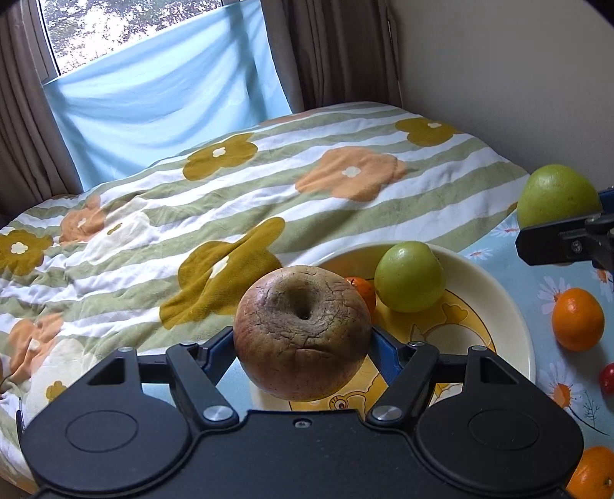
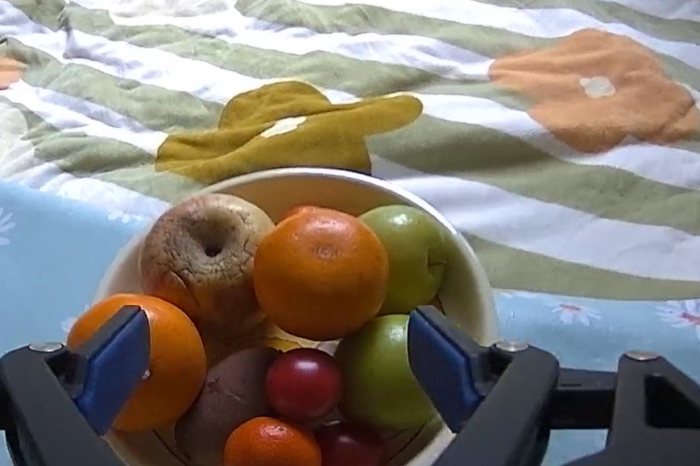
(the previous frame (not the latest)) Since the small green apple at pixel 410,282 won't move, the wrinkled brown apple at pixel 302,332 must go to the right in the image to meet it.
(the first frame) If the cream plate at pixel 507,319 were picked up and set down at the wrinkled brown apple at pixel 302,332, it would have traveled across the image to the left.
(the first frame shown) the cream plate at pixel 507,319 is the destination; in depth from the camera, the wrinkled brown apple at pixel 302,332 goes farther
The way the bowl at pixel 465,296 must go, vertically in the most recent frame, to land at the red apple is down.
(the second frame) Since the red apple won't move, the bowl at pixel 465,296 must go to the left in the image to meet it.
